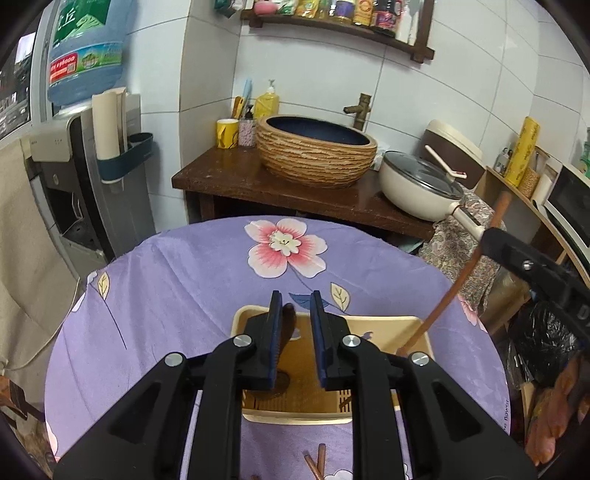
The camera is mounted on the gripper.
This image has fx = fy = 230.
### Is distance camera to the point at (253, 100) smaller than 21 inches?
no

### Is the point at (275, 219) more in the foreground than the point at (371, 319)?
no

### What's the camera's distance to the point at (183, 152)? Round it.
Close to 24 inches.

